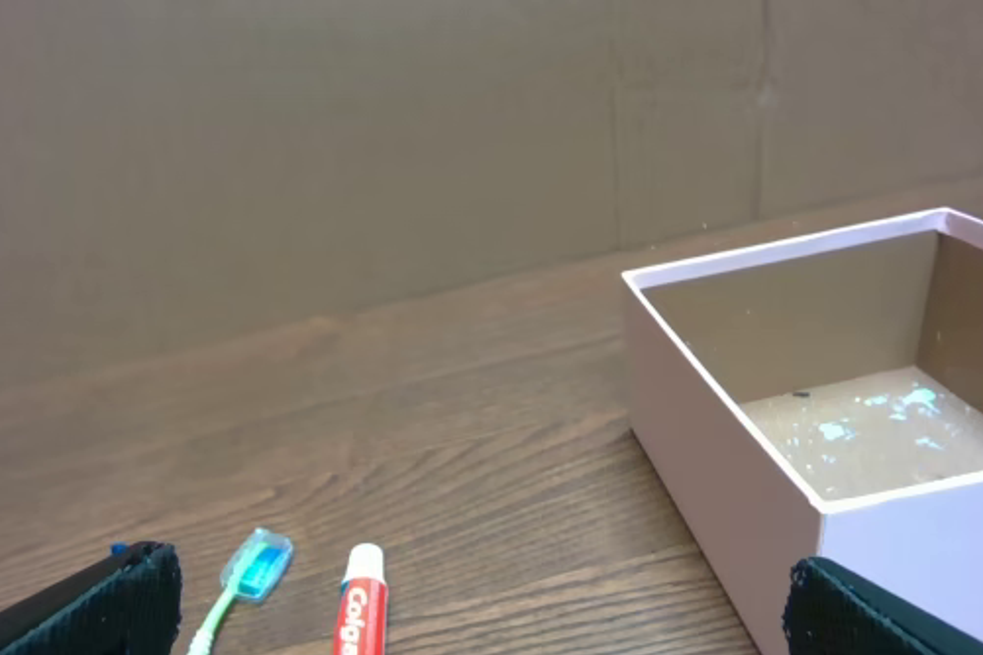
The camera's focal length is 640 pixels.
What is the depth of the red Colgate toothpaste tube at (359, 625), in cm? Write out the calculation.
Actual span ≈ 2.0 cm
Edge pixels: (339, 623), (386, 628)
Span in pixels = sqrt((386 - 339)^2 + (628 - 623)^2) = 47 px
Distance = focal length * actual span / span in pixels = 640 * 2.0 / 47 = 27.2 cm
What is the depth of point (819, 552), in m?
0.18
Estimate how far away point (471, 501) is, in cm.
35.8
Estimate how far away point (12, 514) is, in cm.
41.9
